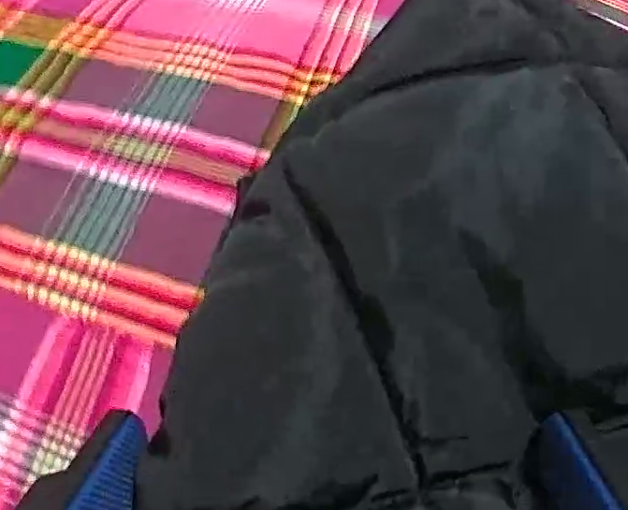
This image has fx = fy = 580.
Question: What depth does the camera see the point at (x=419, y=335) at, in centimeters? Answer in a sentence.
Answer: From where the picture was taken, the point at (x=419, y=335) is about 11.7cm away.

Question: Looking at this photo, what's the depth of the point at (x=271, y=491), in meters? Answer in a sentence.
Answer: The point at (x=271, y=491) is at a depth of 0.103m.

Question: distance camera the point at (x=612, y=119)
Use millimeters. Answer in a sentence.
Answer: In camera coordinates, the point at (x=612, y=119) has a depth of 135mm.

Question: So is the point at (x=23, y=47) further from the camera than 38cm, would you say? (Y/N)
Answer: N.

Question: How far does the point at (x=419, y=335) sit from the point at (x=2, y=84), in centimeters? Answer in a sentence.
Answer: In the real scene, the point at (x=2, y=84) and the point at (x=419, y=335) are separated by 25.0cm, point to point.

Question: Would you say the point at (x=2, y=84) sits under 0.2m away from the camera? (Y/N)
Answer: N.

